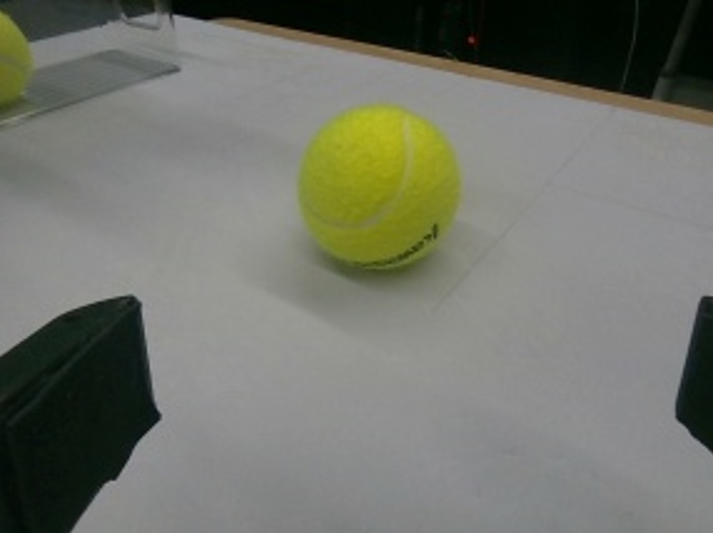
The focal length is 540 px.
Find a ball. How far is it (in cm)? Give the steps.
Location: (382, 188)
Endpoints: (380, 105), (380, 270)
Apparent span = 270 − 105 = 165 px
True span ≈ 6.2 cm
Distance from the camera = focal length × true span / apparent span = 540 × 6.2 / 165 = 20.3 cm
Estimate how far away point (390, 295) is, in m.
0.22
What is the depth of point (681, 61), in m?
1.32
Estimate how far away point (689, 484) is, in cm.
15.8
